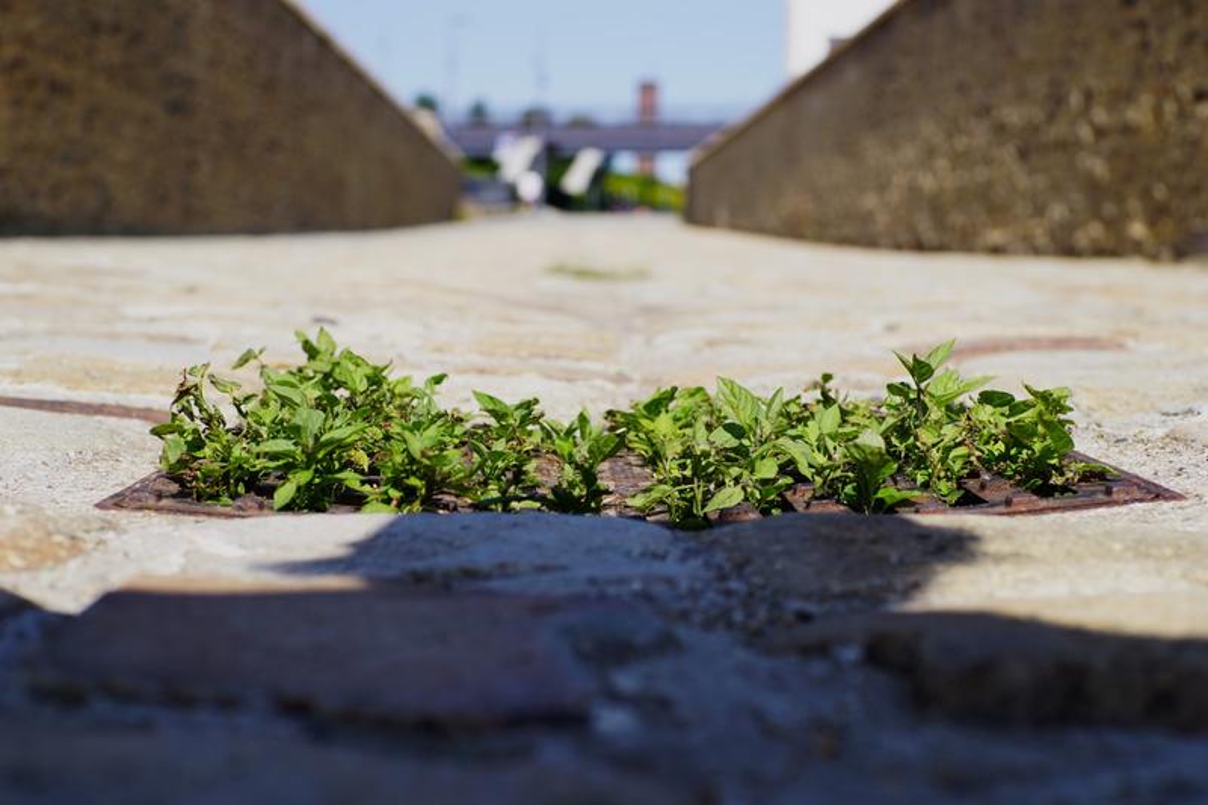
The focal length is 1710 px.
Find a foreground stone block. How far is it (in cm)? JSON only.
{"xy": [334, 656], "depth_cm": 48.3}
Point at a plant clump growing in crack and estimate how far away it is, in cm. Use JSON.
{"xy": [666, 428], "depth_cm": 73.0}
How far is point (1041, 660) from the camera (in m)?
0.476
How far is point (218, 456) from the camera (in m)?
0.701
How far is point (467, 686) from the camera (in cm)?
46.6
